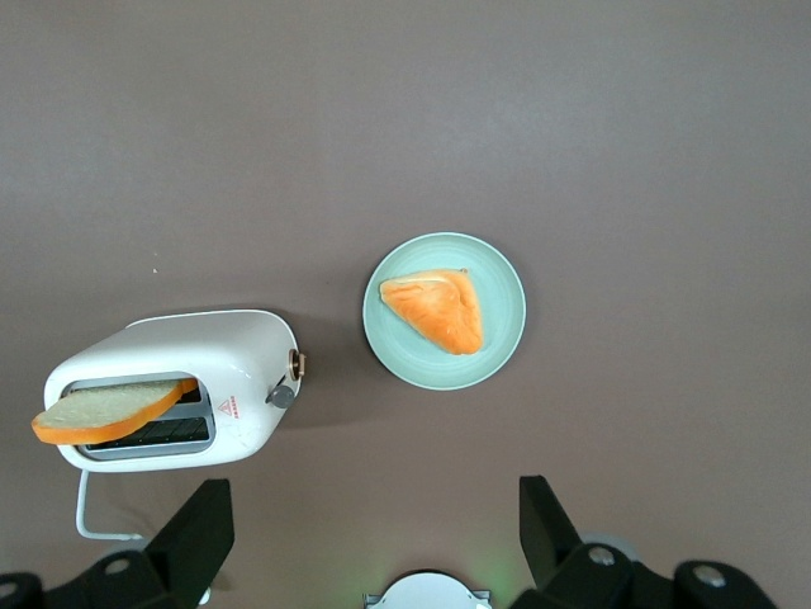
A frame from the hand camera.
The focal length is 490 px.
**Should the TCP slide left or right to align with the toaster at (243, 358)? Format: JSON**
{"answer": "left"}

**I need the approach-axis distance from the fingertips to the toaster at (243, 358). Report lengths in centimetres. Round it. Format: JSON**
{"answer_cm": 33}

